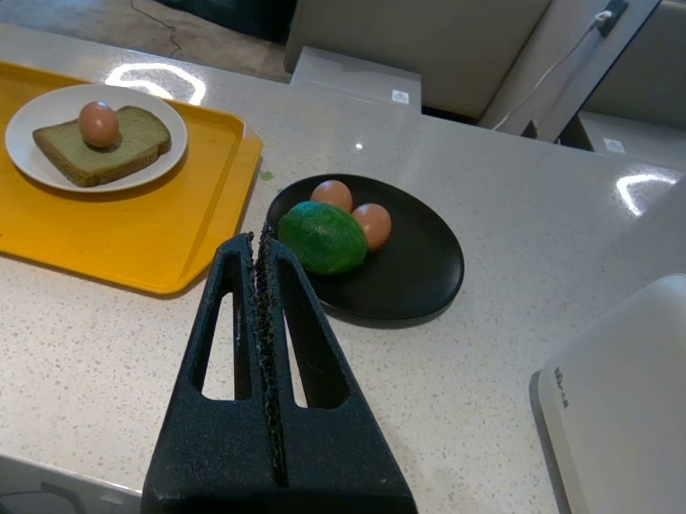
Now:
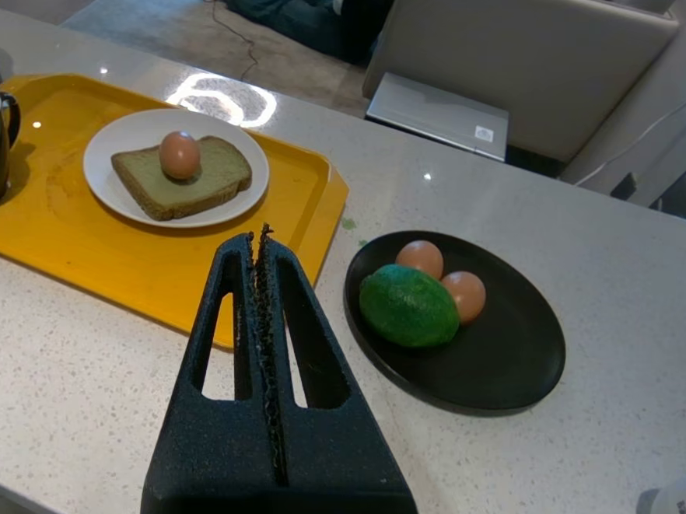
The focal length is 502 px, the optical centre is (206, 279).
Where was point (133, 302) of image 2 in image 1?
[67, 263]
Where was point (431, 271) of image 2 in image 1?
[340, 205]
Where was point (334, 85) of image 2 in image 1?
[258, 63]
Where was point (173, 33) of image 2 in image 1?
[92, 24]
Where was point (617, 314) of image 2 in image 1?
[508, 230]
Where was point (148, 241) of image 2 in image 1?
[76, 208]
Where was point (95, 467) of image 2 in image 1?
[45, 414]
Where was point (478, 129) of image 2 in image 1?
[395, 92]
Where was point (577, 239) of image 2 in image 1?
[472, 170]
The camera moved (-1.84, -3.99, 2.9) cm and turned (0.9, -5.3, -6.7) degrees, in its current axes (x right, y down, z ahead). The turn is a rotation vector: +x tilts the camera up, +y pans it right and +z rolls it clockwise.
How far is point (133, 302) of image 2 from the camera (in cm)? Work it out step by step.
In image 1: (67, 263)
Lens distortion: small
Without the rotation = (67, 263) rotated by (-0.9, 5.3, 6.7) degrees = (118, 258)
Shift in y = 258 - 302 = -44 px
Pixels from centre = 258 - 279 = -21 px
Depth = (focal length * move down - pixels from centre * move ahead) / shift = (502 * (-3.99) - (-21) * 2.9) / (-44) = (-2002.98 - (-60.9)) / (-44) = -1942.08 / (-44) = 44.1 cm
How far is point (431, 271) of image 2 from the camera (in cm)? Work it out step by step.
In image 1: (340, 205)
Lens distortion: small
Without the rotation = (340, 205) rotated by (-0.9, 5.3, 6.7) degrees = (398, 230)
Shift in y = 230 - 271 = -41 px
Pixels from centre = 230 - 279 = -49 px
Depth = (focal length * move down - pixels from centre * move ahead) / shift = (502 * (-3.99) - (-49) * 2.9) / (-41) = (-2002.98 - (-142.1)) / (-41) = -1860.88 / (-41) = 45.4 cm
